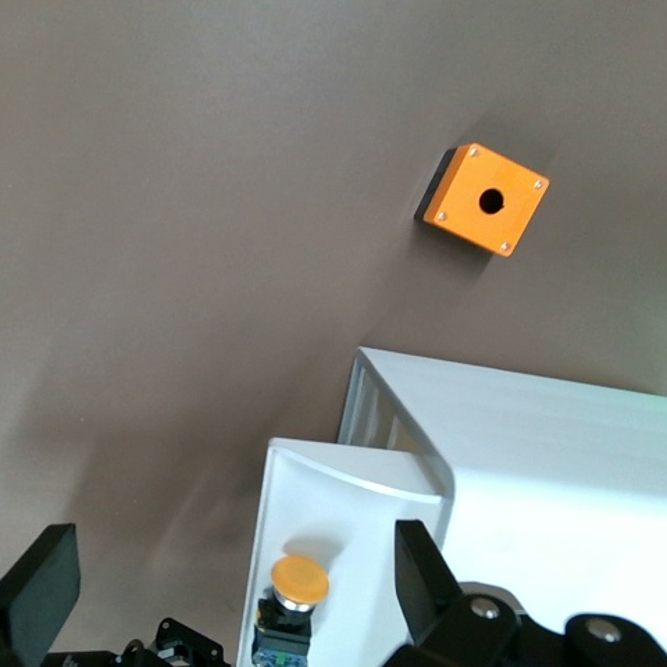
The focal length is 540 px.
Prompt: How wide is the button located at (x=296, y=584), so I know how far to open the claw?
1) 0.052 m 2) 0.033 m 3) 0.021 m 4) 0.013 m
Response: 2

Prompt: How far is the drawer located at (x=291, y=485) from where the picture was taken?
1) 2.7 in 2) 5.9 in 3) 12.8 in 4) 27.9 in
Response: 3

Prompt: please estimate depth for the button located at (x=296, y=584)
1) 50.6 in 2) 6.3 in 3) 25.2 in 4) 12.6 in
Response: 4

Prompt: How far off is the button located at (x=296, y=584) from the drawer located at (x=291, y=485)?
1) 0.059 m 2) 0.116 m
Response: 1

